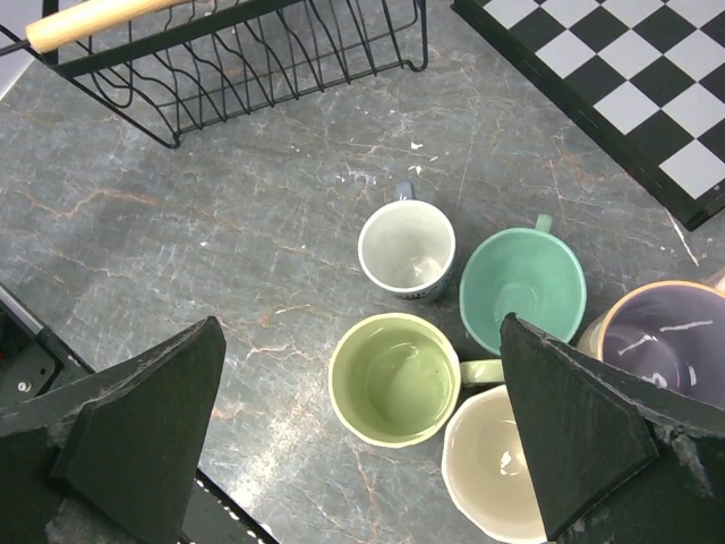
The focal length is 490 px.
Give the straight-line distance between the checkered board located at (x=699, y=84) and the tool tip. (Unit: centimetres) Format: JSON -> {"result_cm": 38.9}
